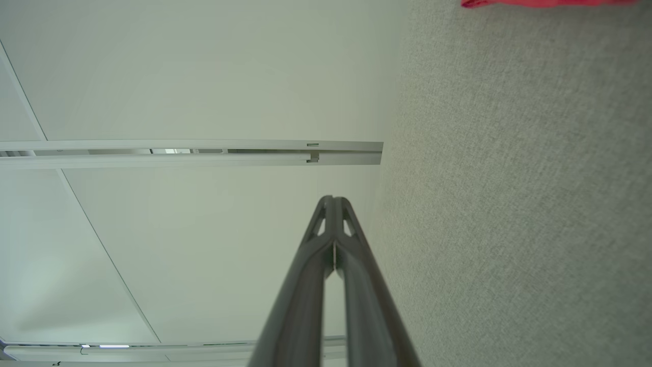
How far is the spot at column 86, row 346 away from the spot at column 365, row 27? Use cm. 134.1 cm.
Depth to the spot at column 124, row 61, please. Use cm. 44.0 cm.
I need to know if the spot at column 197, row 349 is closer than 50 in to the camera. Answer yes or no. Yes.
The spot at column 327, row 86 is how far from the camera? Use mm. 490 mm.
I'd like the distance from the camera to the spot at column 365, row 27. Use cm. 49.8 cm.
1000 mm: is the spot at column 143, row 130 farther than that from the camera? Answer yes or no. No.
